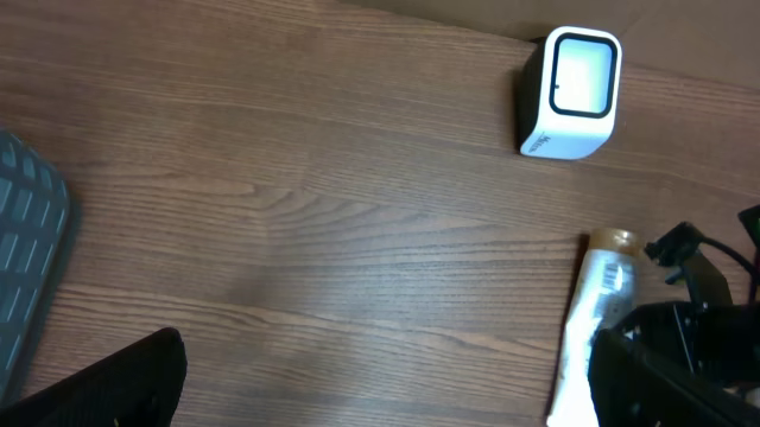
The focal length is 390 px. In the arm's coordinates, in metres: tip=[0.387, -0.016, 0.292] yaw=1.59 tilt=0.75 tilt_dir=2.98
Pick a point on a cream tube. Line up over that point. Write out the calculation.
Cream tube: pixel (602, 298)
Going straight down, the gripper lands at: (331, 330)
Error right in the picture ≈ 0.278 m
Error up in the picture ≈ 0.034 m
Picture right, in the arm's axes = (cos(yaw), sin(yaw)) = (cos(1.59), sin(1.59)) = (-0.019, 1.000)
Picture up, in the arm's axes = (-sin(yaw), cos(yaw)) = (-1.000, -0.019)
Move = error right × picture right + error up × picture up = 0.278 × (-0.019, 1.000) + 0.034 × (-1.000, -0.019) = (-0.039, 0.277) m
Target = tip + move = (0.387, -0.016) + (-0.039, 0.277) = (0.348, 0.261) m
Distance to move = √((-0.039)² + 0.277²) = 0.280 m
Lined up to begin with (within 0.02 m)? 0.280 ≥ 0.02, so no
